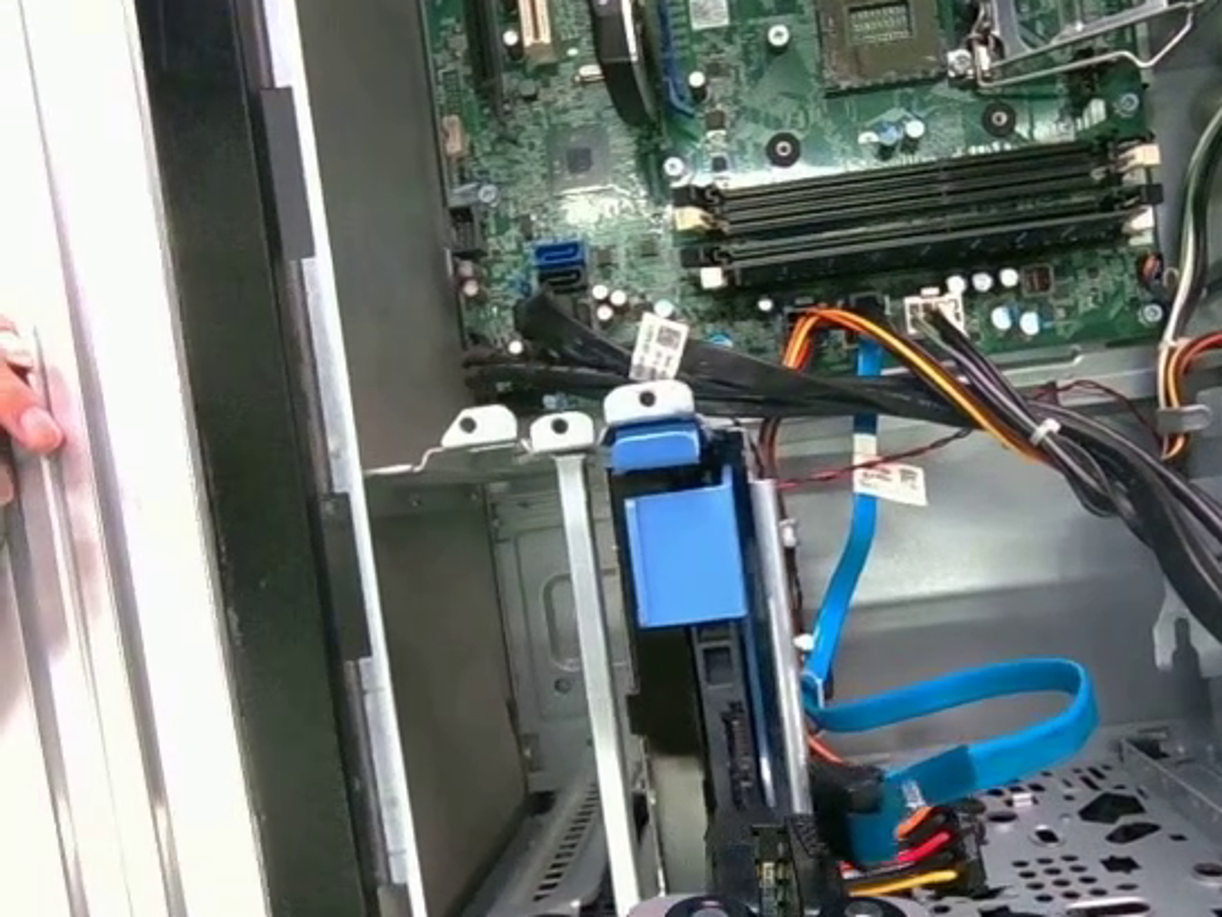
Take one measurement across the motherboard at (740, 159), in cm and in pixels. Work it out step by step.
Physical size ≈ 24.2 cm
Edge pixels: (443, 159), (1155, 159)
Size in pixels = 1155 - 443 = 712 px
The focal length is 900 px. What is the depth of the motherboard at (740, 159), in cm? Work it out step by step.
Distance = focal length * physical size / size in pixels = 900 * 24.2 / 712 = 30.6 cm
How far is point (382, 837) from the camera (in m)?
0.171
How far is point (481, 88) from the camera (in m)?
0.310
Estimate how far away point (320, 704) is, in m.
0.164
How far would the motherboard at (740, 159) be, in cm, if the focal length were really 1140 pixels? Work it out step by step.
Distance = focal length * physical size / size in pixels = 1140 * 24.2 / 712 = 38.7 cm
